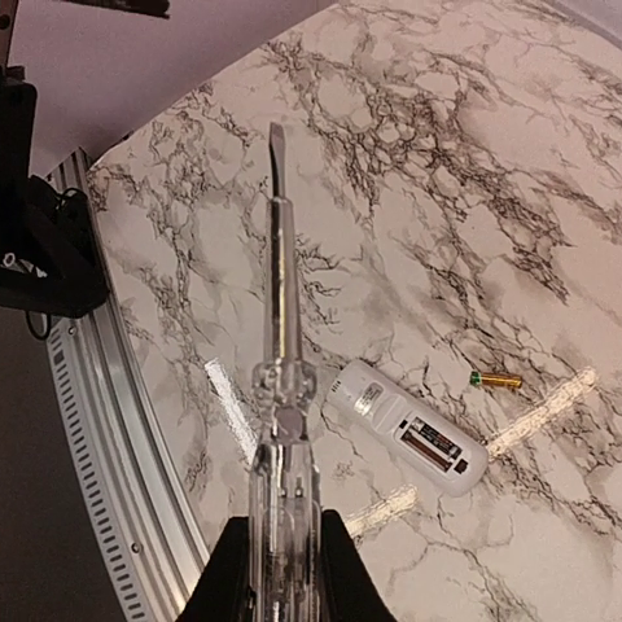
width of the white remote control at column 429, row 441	40 millimeters
